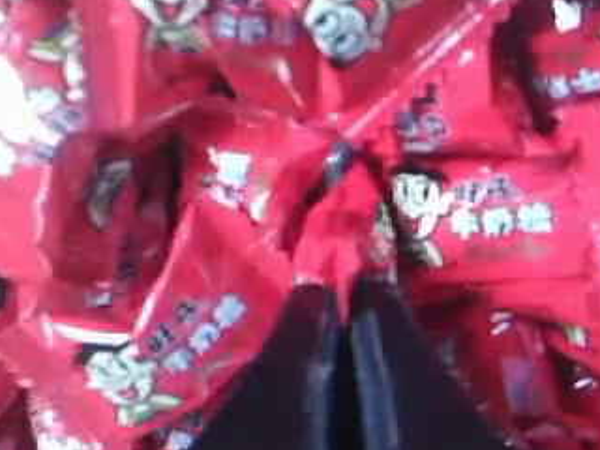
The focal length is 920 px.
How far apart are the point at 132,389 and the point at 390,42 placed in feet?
0.218

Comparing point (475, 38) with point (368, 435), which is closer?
point (368, 435)

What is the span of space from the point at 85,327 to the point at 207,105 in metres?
0.037

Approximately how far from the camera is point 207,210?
140mm

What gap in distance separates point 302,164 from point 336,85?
0.021m

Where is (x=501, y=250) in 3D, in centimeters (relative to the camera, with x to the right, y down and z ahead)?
(2.9, 0.4, 13.4)

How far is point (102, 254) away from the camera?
143 mm

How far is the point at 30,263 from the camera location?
13.6 centimetres

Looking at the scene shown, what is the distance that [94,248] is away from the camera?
0.141 metres

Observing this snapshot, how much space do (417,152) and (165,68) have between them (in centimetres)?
3.9

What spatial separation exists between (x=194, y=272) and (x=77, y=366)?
2.2 cm

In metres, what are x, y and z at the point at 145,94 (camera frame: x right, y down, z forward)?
(-0.021, -0.018, 0.126)

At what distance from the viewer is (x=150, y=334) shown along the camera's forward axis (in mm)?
140

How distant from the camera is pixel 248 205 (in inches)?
5.43

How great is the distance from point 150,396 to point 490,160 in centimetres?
6.2

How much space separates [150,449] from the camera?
157 mm

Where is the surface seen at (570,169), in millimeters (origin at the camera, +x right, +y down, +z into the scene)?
(38, -8, 130)

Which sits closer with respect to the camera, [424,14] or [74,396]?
[424,14]

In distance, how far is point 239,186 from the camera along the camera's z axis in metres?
0.138

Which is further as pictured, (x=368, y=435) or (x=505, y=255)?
(x=505, y=255)

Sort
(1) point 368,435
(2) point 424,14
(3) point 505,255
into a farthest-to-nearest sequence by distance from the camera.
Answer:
1. (3) point 505,255
2. (2) point 424,14
3. (1) point 368,435

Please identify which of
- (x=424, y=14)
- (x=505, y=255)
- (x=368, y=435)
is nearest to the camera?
(x=368, y=435)

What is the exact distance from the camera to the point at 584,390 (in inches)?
5.66
